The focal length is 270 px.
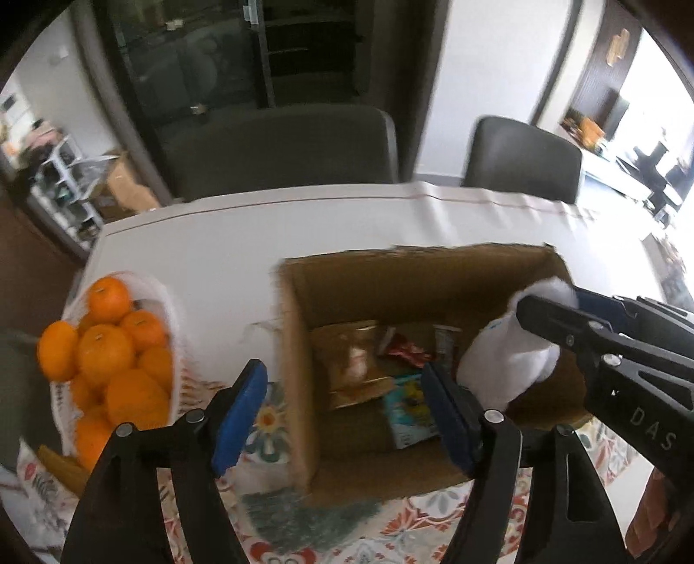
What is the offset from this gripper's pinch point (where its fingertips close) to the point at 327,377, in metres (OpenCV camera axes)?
(-0.017, 0.050, 0.136)

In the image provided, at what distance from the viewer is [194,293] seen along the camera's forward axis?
0.322 m

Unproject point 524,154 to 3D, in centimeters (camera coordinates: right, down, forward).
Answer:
(37.7, -29.3, 40.5)

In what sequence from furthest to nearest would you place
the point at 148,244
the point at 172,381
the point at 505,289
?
the point at 148,244 → the point at 505,289 → the point at 172,381

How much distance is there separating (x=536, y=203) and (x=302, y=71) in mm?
1525

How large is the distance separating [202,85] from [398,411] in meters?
1.413

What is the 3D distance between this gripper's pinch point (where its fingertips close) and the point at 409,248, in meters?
0.089

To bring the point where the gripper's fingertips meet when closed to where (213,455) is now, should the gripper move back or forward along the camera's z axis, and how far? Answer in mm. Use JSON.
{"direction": "back", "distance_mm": 70}

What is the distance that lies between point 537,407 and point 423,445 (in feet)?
0.386

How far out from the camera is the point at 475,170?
42.7cm

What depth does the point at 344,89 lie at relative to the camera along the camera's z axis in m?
1.366

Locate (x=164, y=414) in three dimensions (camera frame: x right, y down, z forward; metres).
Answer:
(-0.159, 0.105, 0.179)

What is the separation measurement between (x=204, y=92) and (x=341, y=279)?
4.325 ft

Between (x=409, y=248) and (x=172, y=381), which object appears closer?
(x=409, y=248)

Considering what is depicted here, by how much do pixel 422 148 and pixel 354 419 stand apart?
1.346m

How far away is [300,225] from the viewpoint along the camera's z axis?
0.370 m

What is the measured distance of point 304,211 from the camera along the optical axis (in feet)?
1.250

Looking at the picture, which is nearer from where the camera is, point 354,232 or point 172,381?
point 172,381

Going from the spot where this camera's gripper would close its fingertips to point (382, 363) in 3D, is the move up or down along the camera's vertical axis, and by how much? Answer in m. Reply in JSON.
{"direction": "down", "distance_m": 0.039}

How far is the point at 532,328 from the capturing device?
10.7 centimetres

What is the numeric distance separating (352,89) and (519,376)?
1.470 meters

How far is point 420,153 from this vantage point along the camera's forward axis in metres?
1.220

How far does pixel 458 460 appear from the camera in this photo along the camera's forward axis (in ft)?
0.222

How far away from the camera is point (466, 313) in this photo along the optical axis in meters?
0.292

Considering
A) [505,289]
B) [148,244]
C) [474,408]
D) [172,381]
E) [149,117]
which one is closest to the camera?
[474,408]

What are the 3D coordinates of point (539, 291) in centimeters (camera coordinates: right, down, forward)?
(10.3, -0.2, 11.3)

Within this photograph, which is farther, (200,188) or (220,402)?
(200,188)
